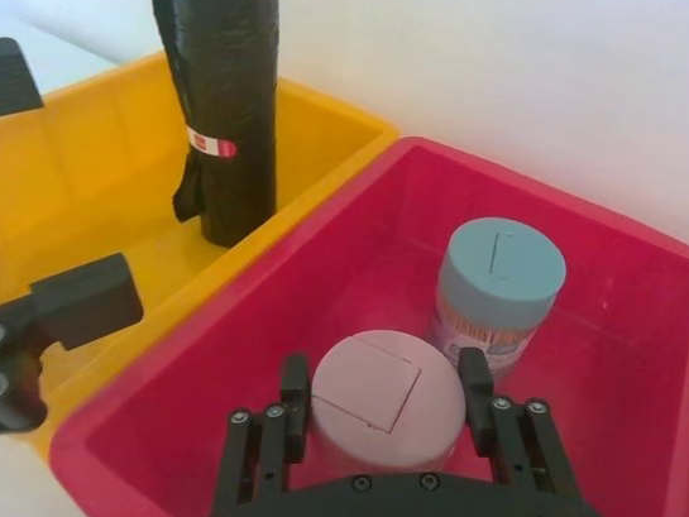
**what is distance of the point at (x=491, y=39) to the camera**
27.3 centimeters

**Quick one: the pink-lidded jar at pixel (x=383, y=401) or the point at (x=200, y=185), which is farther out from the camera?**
The point at (x=200, y=185)

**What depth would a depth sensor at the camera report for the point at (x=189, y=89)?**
22.8 centimeters

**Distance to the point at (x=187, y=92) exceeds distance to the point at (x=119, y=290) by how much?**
12.6 centimeters

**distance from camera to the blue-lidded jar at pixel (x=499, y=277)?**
19.1 centimeters

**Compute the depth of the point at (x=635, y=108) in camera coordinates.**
24.6 centimeters

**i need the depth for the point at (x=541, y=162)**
29.2 centimeters

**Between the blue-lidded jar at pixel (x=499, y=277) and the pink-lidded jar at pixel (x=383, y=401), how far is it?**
7.2 centimeters

